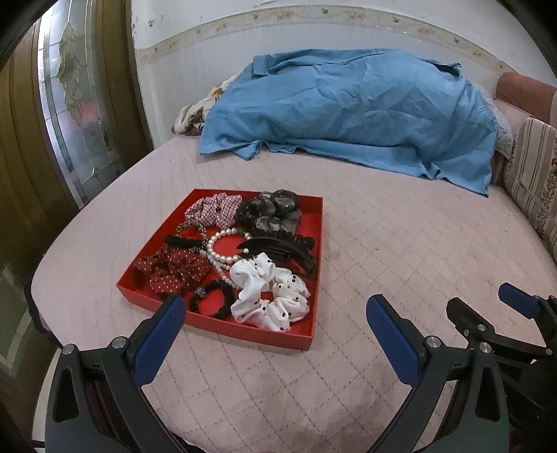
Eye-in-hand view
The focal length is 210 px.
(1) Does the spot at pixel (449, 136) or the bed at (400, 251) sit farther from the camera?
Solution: the spot at pixel (449, 136)
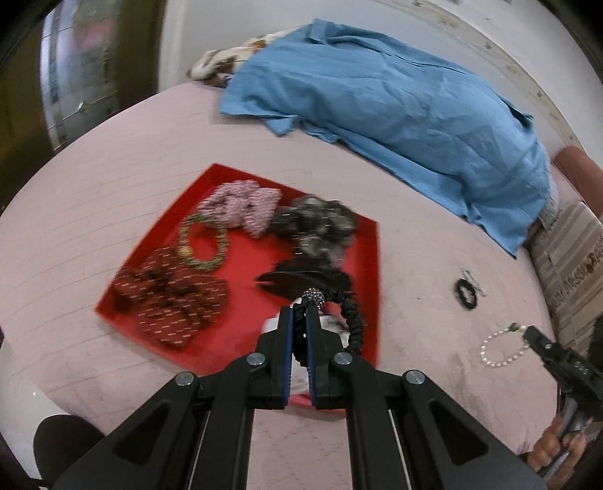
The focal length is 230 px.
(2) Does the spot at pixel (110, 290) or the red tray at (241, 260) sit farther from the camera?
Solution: the red tray at (241, 260)
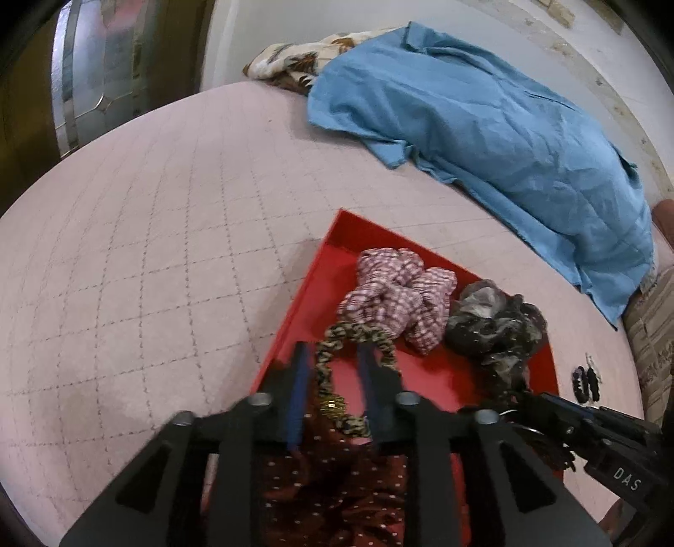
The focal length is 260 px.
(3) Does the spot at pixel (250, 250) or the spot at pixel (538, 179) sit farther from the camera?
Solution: the spot at pixel (538, 179)
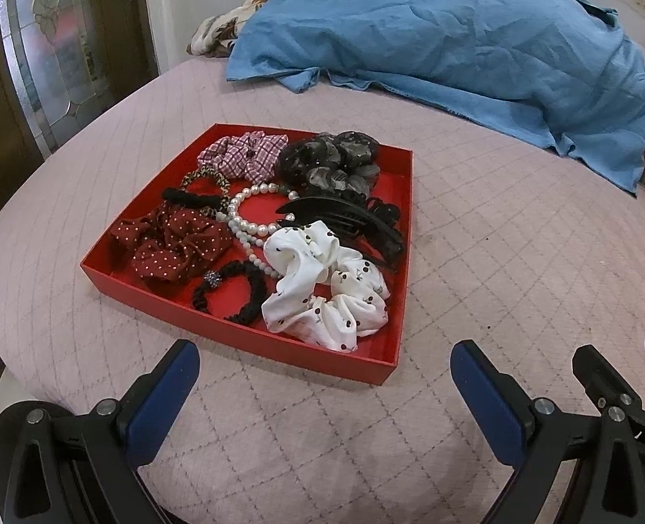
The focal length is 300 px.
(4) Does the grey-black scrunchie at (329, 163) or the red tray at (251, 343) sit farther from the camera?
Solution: the grey-black scrunchie
